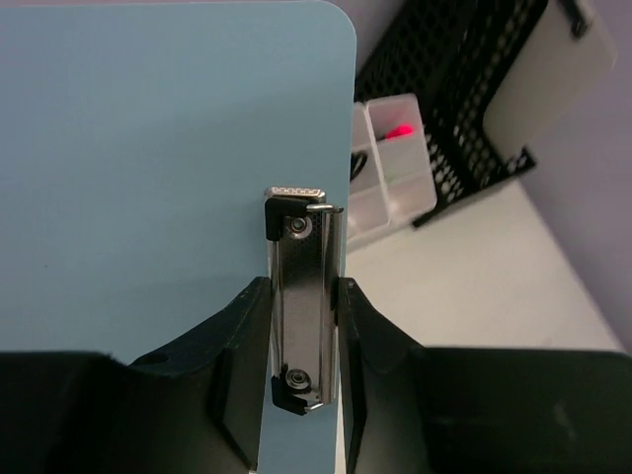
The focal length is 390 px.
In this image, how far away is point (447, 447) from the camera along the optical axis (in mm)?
30

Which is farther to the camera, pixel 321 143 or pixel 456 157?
pixel 456 157

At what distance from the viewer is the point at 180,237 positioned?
6.14 inches

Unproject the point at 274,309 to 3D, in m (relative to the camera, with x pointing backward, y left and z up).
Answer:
(-0.139, 0.016, -0.024)

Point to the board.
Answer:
(148, 148)

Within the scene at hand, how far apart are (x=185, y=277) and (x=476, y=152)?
2.031 ft

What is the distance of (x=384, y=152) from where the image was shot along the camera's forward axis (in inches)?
21.35

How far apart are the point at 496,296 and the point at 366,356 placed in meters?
0.638

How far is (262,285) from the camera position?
0.422ft

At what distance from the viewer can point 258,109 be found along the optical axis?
0.133 metres

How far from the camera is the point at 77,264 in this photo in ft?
0.534

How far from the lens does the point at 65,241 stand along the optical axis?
0.525 feet

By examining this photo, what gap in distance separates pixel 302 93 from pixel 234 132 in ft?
0.090

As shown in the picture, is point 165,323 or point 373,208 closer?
point 165,323

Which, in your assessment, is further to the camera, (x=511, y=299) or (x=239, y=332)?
(x=511, y=299)

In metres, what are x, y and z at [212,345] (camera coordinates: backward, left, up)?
(-0.081, 0.022, -0.022)

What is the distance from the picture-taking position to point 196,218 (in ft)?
0.498

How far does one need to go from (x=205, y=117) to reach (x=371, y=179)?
40.0cm
